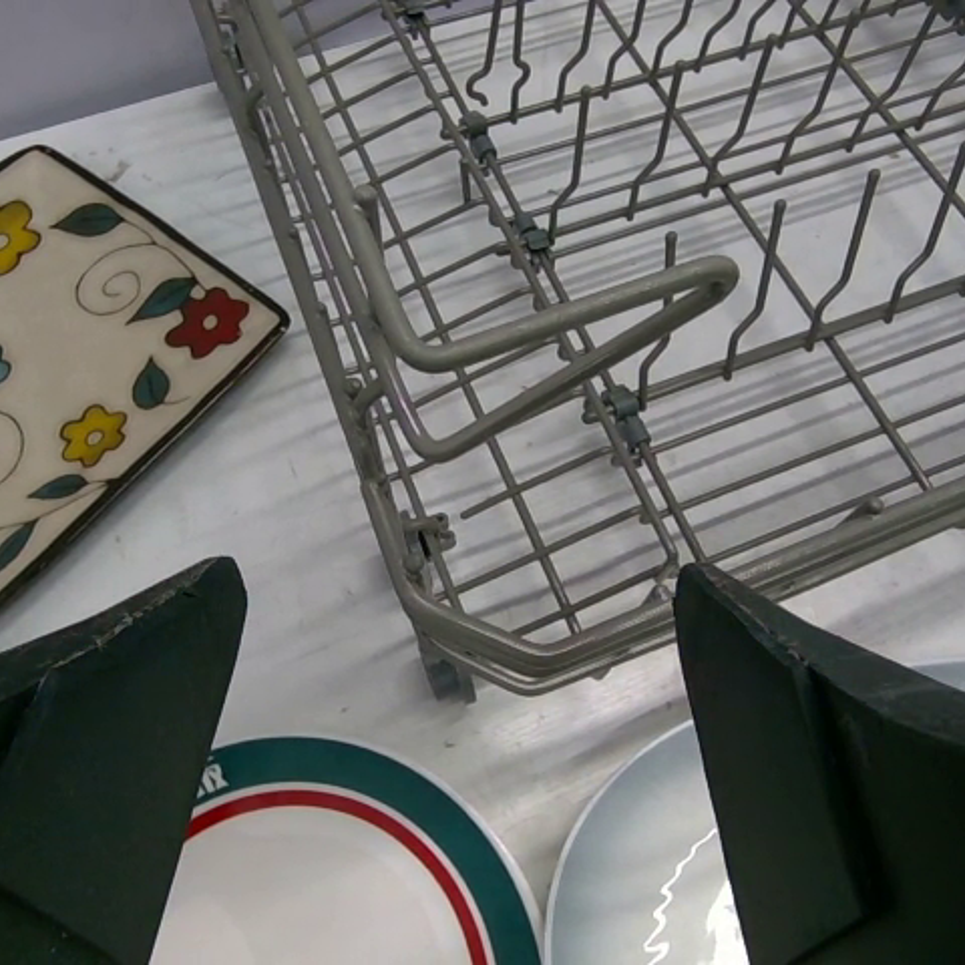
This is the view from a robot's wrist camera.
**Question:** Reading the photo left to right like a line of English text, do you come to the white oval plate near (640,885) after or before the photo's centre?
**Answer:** after

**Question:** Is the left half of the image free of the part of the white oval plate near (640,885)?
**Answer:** yes

